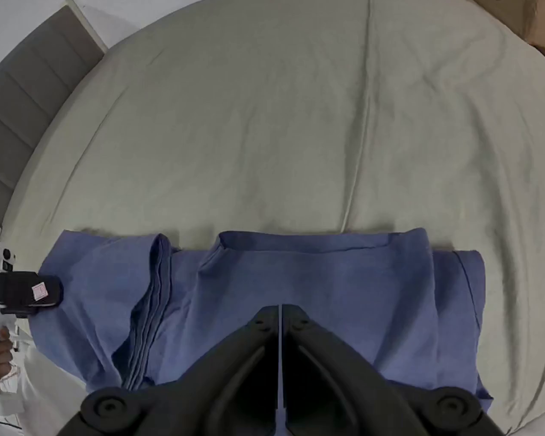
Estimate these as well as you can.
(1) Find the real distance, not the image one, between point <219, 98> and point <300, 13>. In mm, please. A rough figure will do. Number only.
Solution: 299
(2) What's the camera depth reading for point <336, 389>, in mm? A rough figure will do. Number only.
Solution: 55
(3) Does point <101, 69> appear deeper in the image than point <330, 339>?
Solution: yes
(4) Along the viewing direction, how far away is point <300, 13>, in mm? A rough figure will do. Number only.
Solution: 380
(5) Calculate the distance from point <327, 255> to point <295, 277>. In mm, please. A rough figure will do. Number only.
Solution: 27
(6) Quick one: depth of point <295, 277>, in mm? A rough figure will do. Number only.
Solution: 164
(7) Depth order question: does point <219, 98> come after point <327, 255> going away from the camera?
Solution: yes
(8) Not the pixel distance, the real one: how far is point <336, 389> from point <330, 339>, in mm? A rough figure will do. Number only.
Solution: 22
